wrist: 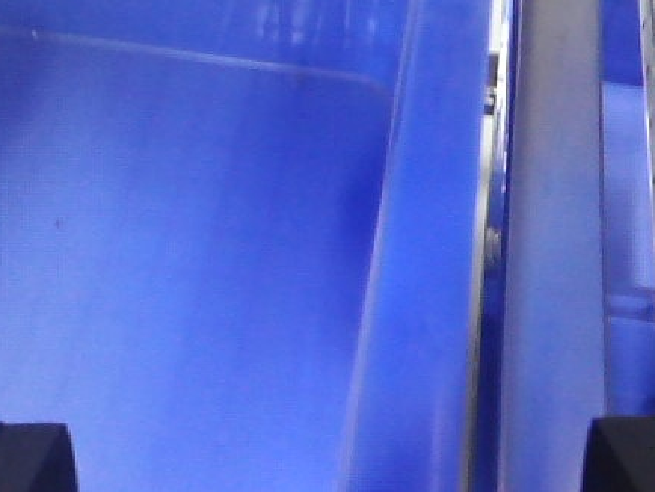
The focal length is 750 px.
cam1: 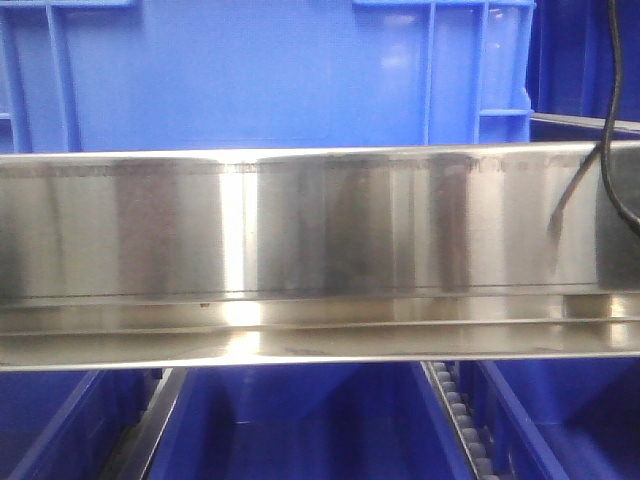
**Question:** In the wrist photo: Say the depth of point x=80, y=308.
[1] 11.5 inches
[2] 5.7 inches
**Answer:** [1]

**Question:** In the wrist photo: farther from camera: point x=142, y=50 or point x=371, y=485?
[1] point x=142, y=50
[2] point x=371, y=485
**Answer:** [1]

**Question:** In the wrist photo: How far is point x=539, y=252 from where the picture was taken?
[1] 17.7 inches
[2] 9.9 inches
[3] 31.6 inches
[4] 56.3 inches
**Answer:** [2]

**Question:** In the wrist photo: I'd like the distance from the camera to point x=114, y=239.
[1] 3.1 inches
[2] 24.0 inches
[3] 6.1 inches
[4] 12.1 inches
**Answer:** [4]

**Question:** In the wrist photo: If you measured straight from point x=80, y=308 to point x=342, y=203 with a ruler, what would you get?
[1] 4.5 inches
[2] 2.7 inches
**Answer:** [1]

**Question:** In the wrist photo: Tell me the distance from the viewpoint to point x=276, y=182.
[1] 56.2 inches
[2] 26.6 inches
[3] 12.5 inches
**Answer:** [3]

